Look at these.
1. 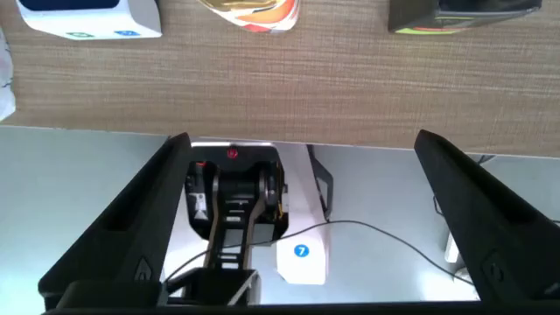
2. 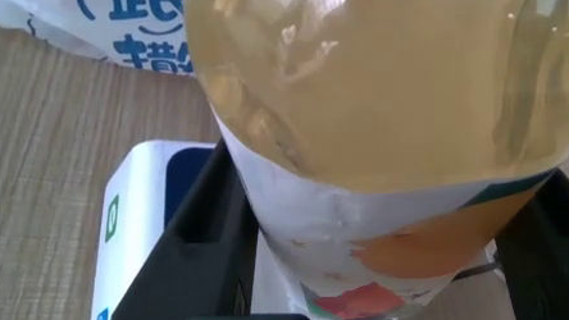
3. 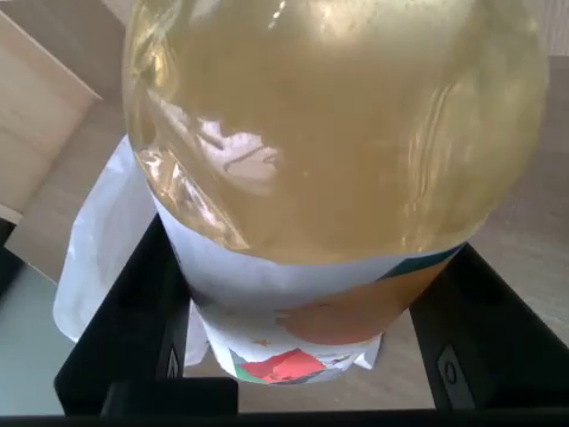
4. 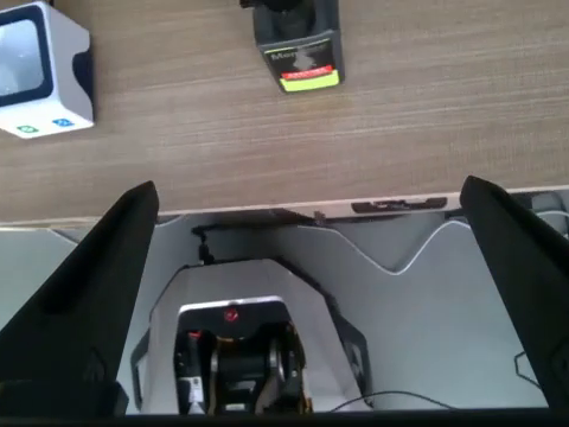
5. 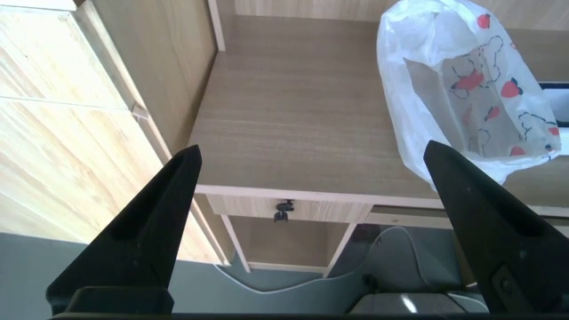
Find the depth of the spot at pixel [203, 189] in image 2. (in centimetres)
9.5 centimeters
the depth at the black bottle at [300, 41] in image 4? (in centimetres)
28.7 centimeters
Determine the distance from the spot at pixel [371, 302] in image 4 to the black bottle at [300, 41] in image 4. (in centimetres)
85.4 centimeters
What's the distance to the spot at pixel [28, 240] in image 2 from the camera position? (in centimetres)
18.6 centimeters
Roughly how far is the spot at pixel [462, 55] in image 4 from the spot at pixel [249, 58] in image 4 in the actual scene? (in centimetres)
20.9 centimeters
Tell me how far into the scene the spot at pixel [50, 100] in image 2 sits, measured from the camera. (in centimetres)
21.5 centimeters
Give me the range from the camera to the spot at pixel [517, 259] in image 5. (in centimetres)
7.8 centimeters
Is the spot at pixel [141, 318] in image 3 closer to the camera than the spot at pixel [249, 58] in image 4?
Yes
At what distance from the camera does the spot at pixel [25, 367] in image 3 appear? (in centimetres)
143.6 centimeters
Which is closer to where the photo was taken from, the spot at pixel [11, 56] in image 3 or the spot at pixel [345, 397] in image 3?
The spot at pixel [345, 397] in image 3
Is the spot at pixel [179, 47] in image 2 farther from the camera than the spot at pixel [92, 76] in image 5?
No
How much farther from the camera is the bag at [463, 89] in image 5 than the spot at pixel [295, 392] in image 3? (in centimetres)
13.7 centimeters
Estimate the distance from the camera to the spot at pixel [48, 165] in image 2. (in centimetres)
20.1 centimeters
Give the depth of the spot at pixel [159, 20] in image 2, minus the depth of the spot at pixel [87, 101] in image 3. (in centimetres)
-52.8 centimeters
